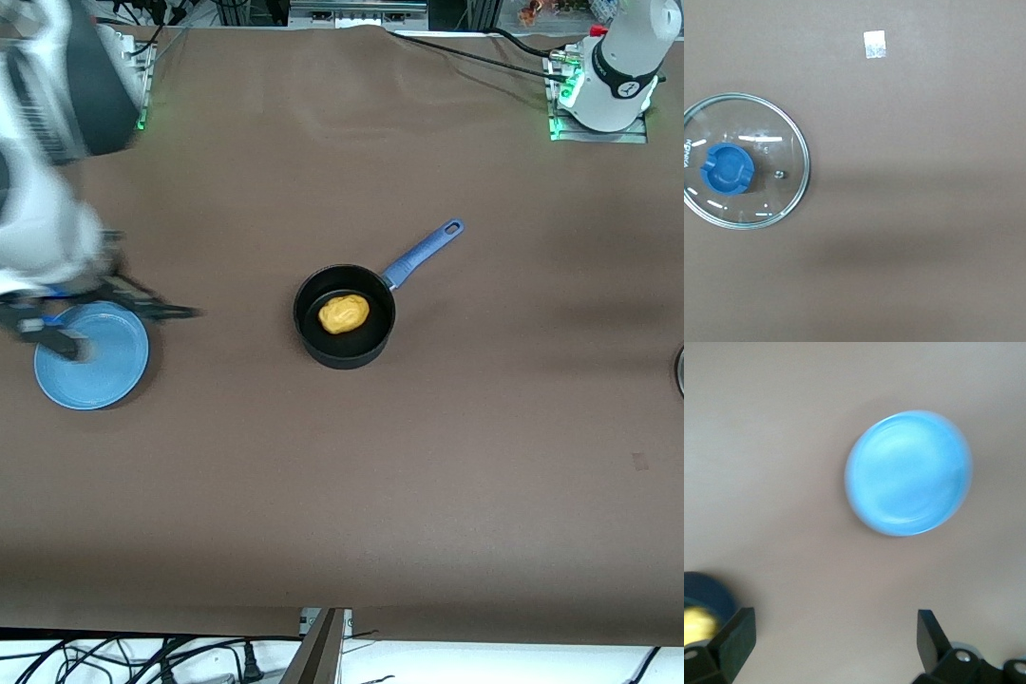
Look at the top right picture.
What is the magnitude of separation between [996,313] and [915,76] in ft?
1.16

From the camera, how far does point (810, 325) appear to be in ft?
1.98

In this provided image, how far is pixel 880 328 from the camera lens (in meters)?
0.60

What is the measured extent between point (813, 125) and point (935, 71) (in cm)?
16.8

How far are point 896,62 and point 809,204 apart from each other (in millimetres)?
214

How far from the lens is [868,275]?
1.913 ft

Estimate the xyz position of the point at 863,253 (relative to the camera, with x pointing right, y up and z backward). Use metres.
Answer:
(0.012, -0.113, -0.578)

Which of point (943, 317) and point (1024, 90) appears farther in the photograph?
point (943, 317)

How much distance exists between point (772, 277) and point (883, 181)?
0.669ft

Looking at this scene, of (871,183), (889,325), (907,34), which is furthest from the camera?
(889,325)

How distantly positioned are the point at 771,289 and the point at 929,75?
358 millimetres

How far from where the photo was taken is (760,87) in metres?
0.55

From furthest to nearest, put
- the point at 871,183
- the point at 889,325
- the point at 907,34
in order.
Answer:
the point at 889,325, the point at 871,183, the point at 907,34

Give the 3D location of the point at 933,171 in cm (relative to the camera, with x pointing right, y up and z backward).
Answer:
(10.4, -0.1, -54.9)

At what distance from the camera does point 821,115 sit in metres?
0.55

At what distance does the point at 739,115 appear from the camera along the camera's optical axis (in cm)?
55.3

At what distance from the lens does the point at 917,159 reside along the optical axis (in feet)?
1.80

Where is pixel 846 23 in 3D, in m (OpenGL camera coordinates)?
(-0.008, 0.177, -0.523)

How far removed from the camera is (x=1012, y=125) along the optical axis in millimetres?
530

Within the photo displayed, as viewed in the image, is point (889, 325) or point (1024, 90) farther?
point (889, 325)

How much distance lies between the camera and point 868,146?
0.55 meters

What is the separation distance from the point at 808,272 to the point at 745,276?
0.09 meters

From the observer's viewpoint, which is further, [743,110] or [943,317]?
[943,317]
